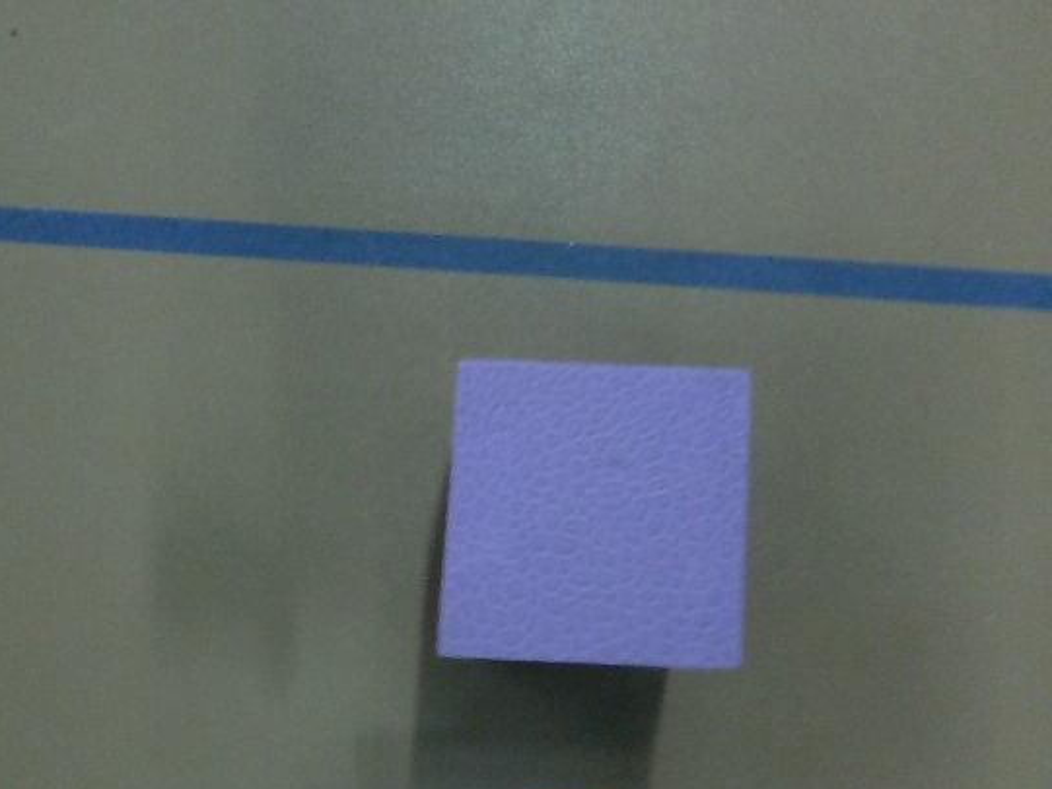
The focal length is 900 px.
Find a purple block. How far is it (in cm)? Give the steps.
Location: (596, 514)
Edge pixels: (448, 508), (748, 520)
Apparent span = √((748 - 448)² + (520 - 508)²) = 300 px
True span ≈ 6.1 cm
Depth = focal length × true span / apparent span = 900 × 6.1 / 300 = 18.3 cm
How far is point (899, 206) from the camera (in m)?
0.249
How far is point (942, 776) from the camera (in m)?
0.234
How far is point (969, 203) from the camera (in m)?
0.249
